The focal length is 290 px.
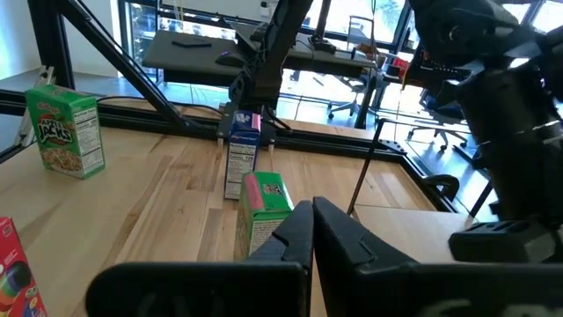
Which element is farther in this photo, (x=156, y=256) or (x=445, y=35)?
(x=156, y=256)

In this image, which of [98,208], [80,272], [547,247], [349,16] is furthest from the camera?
[349,16]

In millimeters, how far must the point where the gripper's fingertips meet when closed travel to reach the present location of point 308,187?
410

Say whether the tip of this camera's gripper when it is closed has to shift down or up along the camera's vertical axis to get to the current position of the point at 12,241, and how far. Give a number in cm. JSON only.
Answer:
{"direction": "down", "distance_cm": 4.1}

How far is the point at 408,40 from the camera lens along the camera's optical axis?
3.476m

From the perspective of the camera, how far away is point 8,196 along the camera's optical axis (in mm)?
369

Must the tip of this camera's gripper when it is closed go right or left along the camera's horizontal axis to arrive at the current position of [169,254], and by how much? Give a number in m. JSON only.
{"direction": "left", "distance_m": 0.150}

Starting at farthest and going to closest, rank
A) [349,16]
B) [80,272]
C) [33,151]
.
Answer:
[349,16]
[33,151]
[80,272]

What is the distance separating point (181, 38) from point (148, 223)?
40.11 inches

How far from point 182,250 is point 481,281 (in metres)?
0.359

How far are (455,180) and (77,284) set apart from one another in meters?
0.628

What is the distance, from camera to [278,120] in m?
0.665

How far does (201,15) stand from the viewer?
10.354ft

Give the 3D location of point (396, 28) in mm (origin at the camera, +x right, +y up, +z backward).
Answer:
(1349, 1591, -3466)

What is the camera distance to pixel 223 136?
593 mm

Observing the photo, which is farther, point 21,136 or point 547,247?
point 21,136

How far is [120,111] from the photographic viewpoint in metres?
0.614

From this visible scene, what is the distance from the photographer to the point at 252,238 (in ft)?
0.844

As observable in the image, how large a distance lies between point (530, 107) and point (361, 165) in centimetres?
42.0

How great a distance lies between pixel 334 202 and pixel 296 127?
294 mm

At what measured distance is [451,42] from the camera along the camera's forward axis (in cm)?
23.7

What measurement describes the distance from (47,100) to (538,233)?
1.764ft

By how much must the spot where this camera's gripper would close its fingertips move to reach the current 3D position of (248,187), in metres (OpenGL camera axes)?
(-0.047, -0.009, -0.172)

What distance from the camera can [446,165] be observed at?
2.934m

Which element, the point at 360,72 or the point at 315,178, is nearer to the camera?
the point at 315,178

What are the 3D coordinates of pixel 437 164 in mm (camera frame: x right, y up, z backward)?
(1571, -57, -2940)

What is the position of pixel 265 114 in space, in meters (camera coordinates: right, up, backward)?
(-0.048, 0.101, -0.659)
